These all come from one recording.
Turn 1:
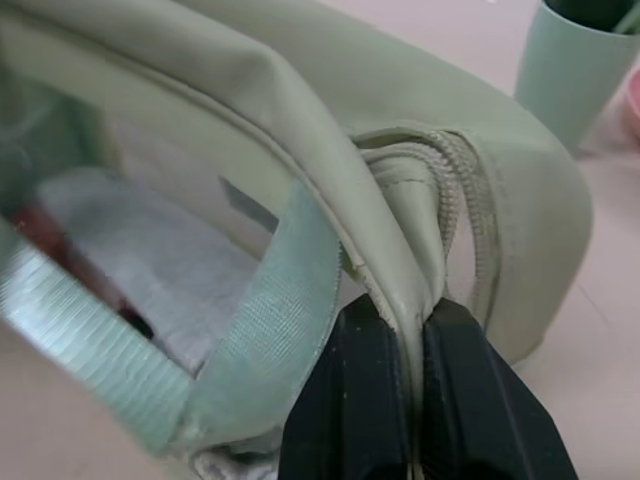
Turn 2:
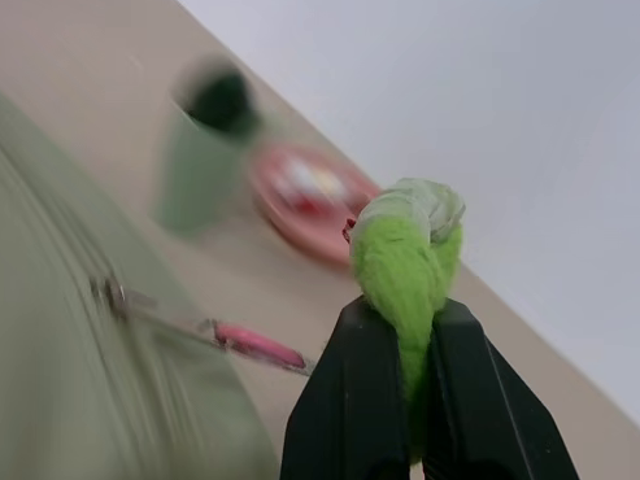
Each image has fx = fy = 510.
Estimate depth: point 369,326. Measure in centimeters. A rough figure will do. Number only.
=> 7
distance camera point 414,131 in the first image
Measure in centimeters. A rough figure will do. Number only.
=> 11
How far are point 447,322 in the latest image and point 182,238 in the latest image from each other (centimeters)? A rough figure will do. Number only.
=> 37
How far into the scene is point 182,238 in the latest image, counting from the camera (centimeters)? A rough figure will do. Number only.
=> 42
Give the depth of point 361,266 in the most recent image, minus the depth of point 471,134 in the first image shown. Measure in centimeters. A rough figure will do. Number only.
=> -3
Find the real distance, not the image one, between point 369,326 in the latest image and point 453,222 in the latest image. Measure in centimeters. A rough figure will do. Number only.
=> 4
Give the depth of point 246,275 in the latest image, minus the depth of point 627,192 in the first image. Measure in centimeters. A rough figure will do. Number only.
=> 10
